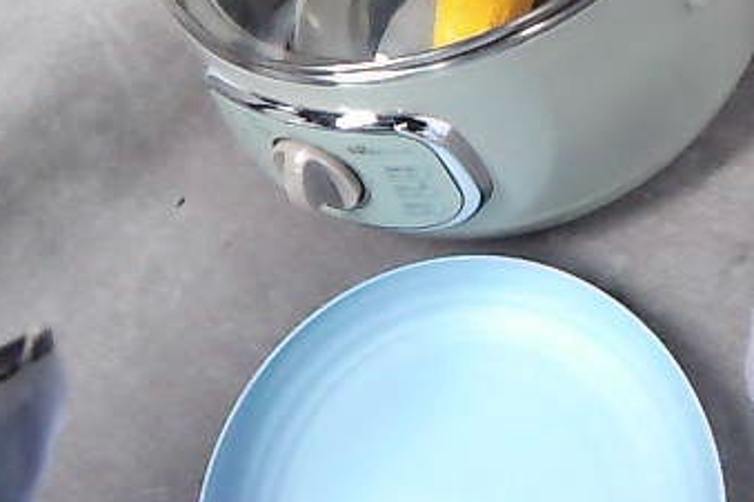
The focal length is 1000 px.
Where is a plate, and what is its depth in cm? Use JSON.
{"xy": [474, 445], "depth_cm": 39.2}
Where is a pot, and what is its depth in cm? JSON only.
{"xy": [519, 127], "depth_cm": 35.4}
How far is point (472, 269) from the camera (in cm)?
41.4
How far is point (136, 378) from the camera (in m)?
0.470
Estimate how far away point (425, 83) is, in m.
0.335
